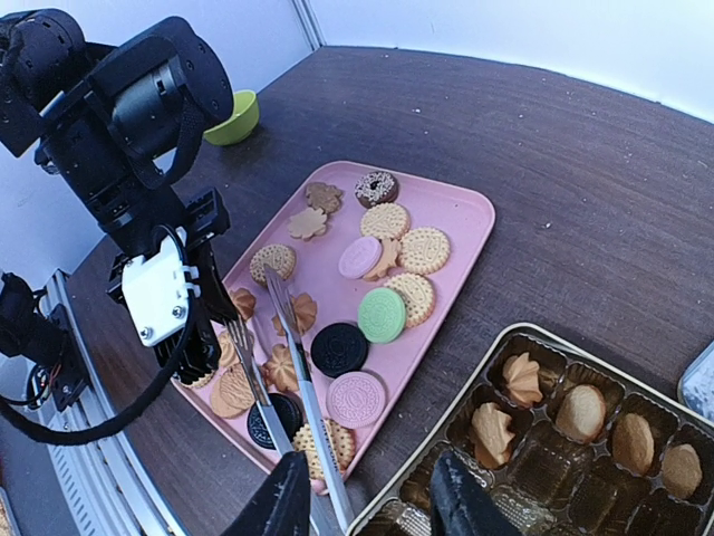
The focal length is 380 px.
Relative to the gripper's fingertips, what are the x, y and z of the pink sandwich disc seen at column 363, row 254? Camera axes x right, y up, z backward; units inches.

(0.0, 2.5, -9.7)

